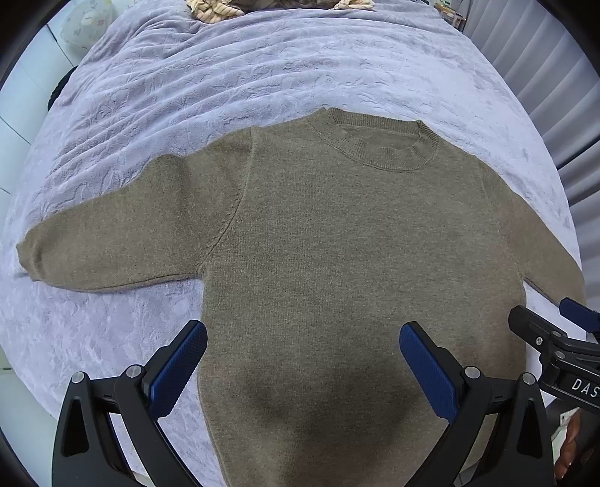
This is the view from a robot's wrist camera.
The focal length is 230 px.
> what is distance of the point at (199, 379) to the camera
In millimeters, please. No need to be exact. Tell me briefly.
It's about 196 mm away.
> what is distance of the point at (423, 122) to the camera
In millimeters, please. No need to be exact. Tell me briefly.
It's about 279 mm away.
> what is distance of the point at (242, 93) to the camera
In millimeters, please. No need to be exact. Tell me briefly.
It's about 277 mm away.
